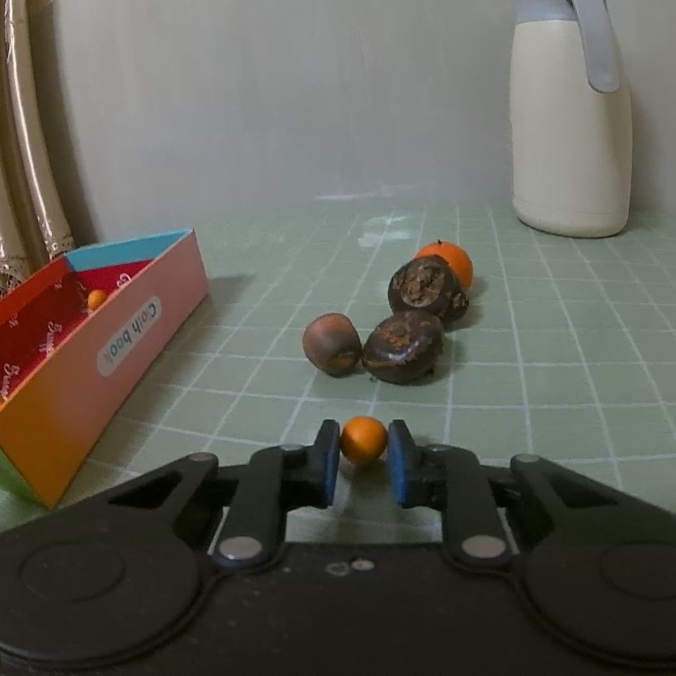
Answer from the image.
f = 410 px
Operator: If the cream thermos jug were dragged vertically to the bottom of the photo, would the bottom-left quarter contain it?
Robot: No.
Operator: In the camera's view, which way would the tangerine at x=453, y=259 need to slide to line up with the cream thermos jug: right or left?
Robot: Right.
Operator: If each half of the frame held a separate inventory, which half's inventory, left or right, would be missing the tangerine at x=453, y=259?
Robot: Left.
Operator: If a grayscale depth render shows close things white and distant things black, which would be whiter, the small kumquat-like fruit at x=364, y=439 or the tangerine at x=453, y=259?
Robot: The small kumquat-like fruit.
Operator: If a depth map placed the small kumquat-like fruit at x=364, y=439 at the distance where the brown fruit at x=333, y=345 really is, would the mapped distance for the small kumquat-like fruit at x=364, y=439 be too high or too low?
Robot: Too high.
